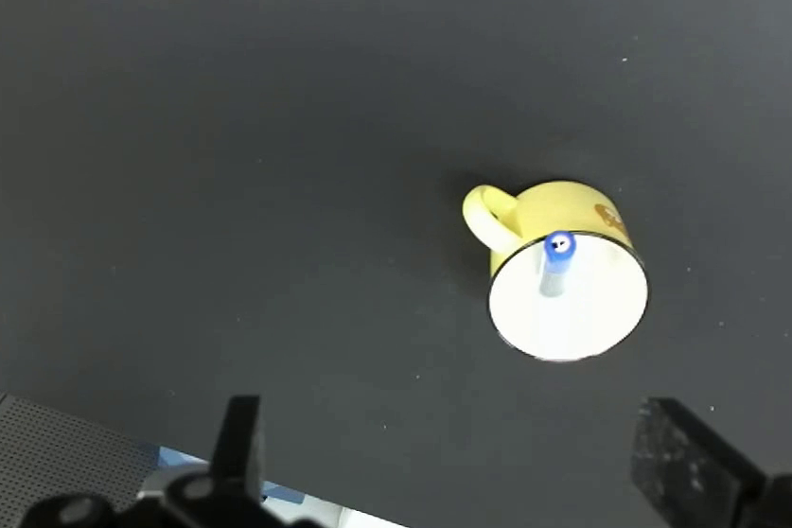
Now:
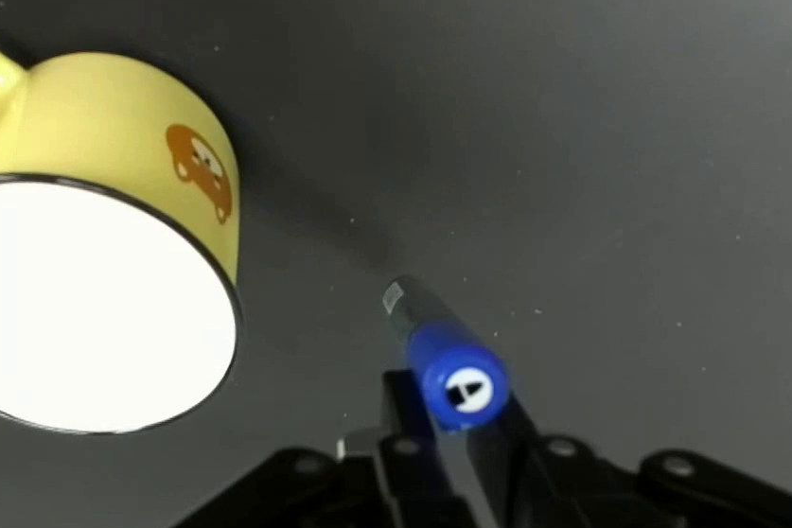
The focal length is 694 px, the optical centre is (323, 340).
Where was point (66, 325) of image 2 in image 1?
[560, 298]
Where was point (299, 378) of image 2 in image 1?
[635, 352]
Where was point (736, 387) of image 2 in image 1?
out of view
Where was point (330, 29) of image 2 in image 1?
[663, 154]
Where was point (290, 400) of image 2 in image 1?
[628, 369]
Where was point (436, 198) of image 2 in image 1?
[725, 230]
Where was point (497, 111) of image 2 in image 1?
[759, 179]
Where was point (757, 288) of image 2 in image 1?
out of view
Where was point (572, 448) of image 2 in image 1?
on the gripper
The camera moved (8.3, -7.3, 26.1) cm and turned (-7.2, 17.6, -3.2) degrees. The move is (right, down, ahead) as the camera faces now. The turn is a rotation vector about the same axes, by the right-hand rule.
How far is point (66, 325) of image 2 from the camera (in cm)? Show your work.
In image 1: (560, 298)
Lens distortion: small
Corrected for the turn = (560, 298) rotated by (7.2, -17.6, 3.2) degrees = (344, 220)
Shift in x = 344 - 66 = 278 px
Pixels from centre = 344 - 323 = 21 px
Depth = (focal length * move right - pixels from centre * move ahead) / shift = (694 * 8.3 - 21 * 26.1) / 278 = (5760.2 - 548.1) / 278 = 5212.1 / 278 = 18.7 cm
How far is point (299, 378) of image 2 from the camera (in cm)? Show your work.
In image 1: (635, 352)
Lens distortion: small
Corrected for the turn = (635, 352) rotated by (7.2, -17.6, 3.2) degrees = (405, 277)
Shift in x = 405 - 299 = 106 px
Pixels from centre = 405 - 323 = 82 px
Depth = (focal length * move right - pixels from centre * move ahead) / shift = (694 * 8.3 - 82 * 26.1) / 106 = (5760.2 - 2140.2) / 106 = 3620 / 106 = 34.2 cm
